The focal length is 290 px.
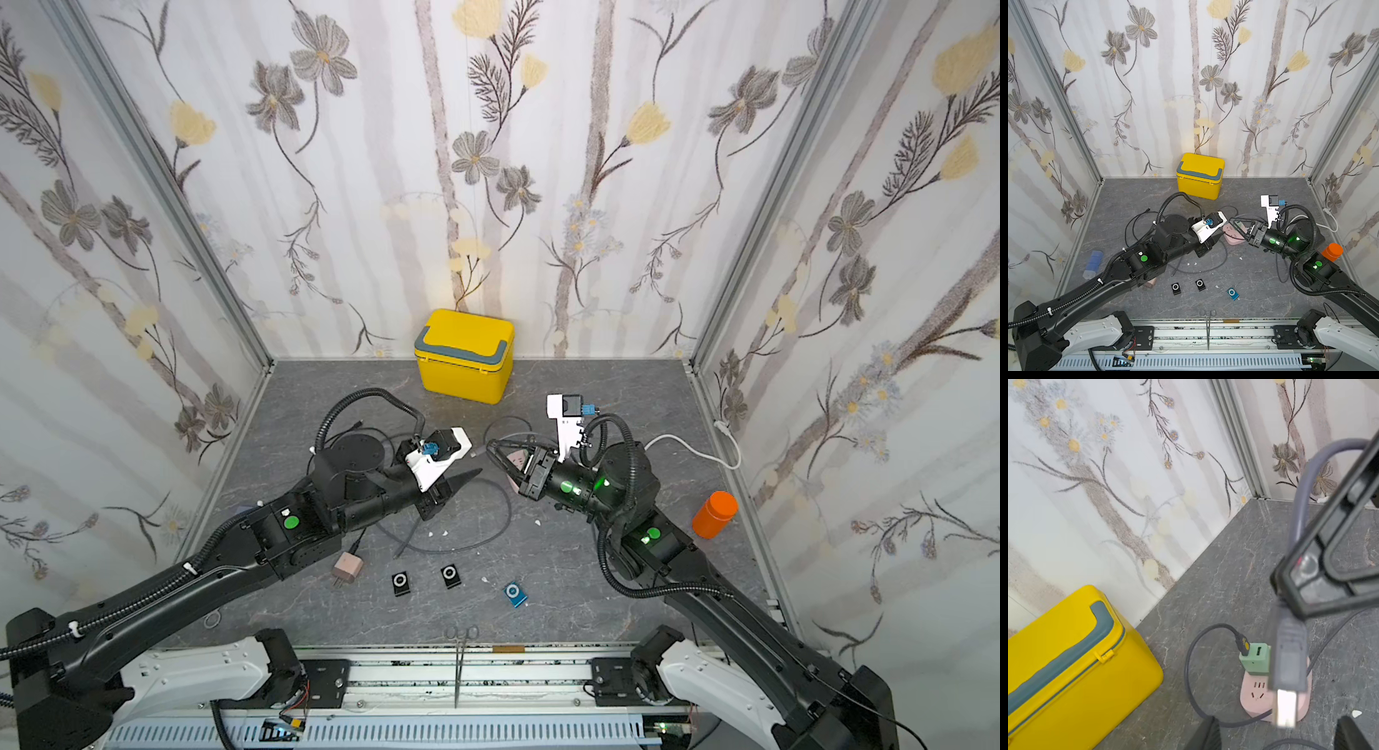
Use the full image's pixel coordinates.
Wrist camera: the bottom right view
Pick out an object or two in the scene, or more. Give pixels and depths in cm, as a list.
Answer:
- pink power strip (1254, 694): 39.4 cm
- green charger (1256, 659): 38.5 cm

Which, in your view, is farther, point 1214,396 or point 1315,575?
point 1214,396

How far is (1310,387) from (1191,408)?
0.294 meters

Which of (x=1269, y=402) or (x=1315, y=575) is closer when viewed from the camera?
(x=1315, y=575)

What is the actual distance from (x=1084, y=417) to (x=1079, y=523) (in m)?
0.181

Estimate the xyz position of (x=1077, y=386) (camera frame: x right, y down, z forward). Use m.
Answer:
(-0.194, -0.298, 0.592)

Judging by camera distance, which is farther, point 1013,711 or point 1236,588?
point 1236,588

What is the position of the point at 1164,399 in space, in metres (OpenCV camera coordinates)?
(-0.056, -0.350, 0.695)

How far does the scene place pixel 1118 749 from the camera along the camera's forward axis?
1.577 ft

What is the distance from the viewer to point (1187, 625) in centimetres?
59.7

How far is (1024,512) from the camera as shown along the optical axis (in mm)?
571

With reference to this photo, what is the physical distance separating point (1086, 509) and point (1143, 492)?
12.6 centimetres

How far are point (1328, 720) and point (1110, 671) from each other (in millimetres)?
319

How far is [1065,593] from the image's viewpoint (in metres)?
0.621

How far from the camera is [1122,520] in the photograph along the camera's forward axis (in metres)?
0.673

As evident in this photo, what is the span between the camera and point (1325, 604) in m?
0.073

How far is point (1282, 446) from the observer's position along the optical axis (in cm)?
74.7

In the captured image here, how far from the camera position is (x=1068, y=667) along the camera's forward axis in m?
0.437
